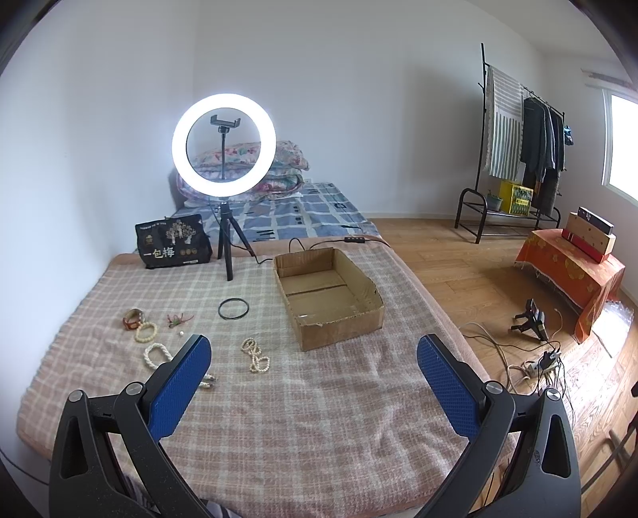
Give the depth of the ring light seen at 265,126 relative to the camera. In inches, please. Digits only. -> 19.0
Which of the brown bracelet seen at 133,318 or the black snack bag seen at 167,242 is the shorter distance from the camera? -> brown bracelet
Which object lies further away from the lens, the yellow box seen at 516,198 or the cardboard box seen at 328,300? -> yellow box
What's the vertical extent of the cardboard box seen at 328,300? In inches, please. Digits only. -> 2.6
